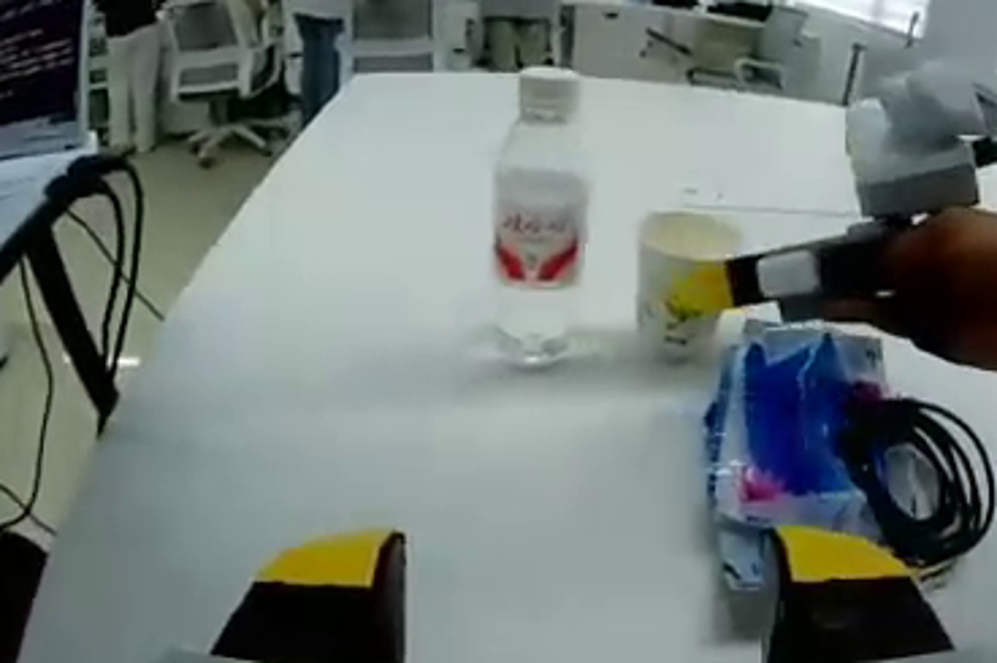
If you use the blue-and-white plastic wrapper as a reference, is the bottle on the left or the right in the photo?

left

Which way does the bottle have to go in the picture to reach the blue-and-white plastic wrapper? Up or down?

down

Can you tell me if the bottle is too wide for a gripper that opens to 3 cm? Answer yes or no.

yes

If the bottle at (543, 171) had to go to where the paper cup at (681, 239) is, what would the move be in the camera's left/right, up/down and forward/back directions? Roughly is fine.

8 cm right / 3 cm down / 6 cm forward

